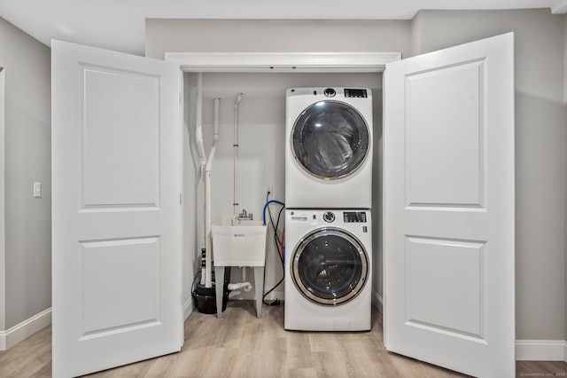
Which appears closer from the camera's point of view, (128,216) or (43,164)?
(128,216)

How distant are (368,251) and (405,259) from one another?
43 centimetres

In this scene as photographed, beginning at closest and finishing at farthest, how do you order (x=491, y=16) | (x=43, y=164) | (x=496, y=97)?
(x=496, y=97) < (x=491, y=16) < (x=43, y=164)

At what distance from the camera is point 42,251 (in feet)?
9.09

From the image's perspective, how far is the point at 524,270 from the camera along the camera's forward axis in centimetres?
226

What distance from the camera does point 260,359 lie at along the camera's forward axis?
2.26 metres

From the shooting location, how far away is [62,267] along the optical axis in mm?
2000

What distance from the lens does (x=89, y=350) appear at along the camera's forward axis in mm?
2062

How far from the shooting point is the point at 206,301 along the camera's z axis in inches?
120

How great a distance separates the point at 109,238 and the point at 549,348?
9.36 ft

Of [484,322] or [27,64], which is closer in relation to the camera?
[484,322]

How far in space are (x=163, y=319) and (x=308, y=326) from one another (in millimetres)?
1069

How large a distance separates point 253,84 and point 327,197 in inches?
48.6

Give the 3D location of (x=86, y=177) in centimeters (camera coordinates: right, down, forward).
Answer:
(-115, -7, 204)

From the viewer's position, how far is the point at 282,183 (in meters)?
3.39

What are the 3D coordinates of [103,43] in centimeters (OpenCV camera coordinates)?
(-150, -121, 292)

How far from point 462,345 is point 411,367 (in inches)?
13.2

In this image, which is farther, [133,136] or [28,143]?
[28,143]

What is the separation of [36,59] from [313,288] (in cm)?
279

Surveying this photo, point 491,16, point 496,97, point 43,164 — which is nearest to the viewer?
point 496,97

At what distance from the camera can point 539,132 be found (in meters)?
2.25

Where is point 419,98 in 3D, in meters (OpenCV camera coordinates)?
(0.85, -0.56, 2.20)

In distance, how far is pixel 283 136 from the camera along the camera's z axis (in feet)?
11.2
